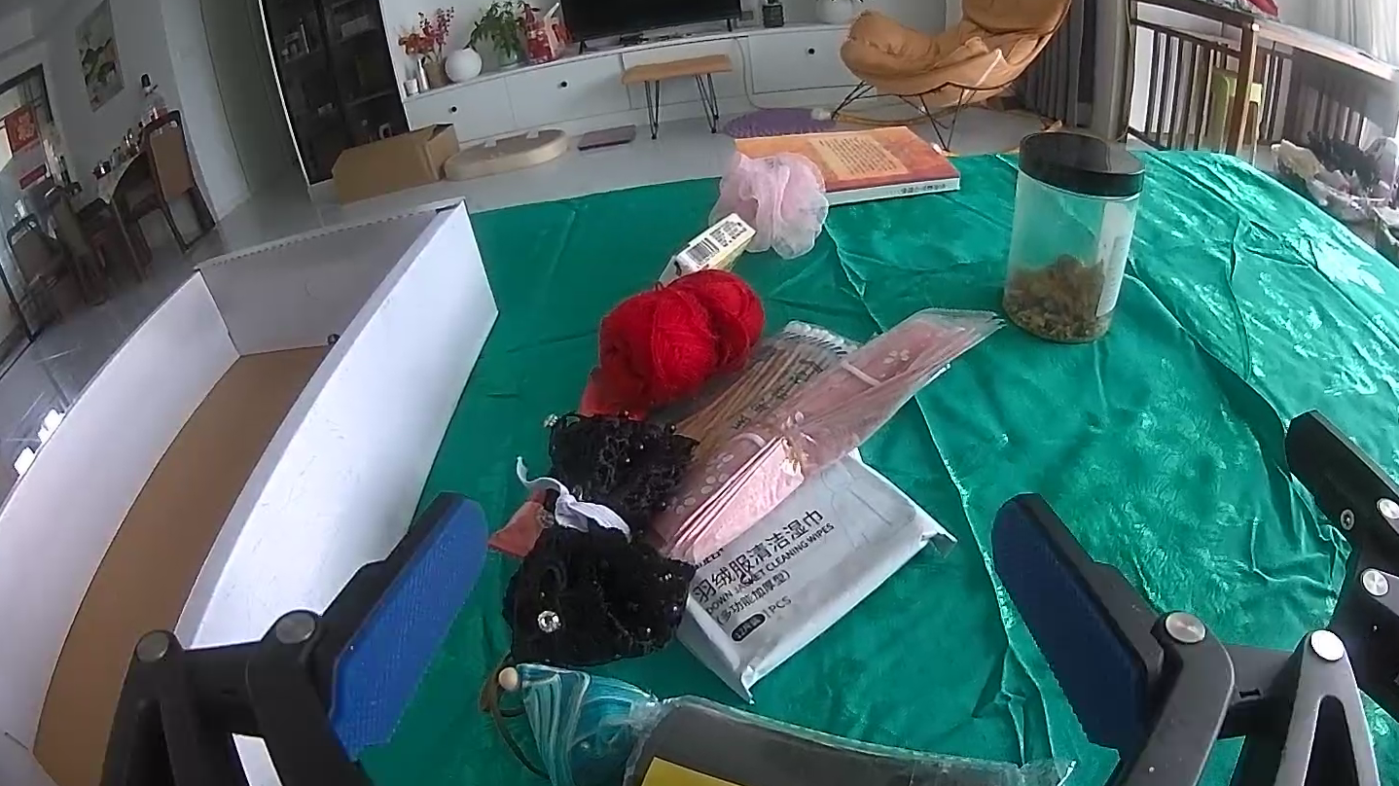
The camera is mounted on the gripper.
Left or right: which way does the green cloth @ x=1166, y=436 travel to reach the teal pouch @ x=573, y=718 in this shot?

Left.

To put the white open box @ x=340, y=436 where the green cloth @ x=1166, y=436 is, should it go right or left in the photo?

Right.

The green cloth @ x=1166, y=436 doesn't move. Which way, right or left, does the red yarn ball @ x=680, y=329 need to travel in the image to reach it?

Right.

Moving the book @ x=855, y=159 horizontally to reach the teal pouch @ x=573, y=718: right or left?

Left.

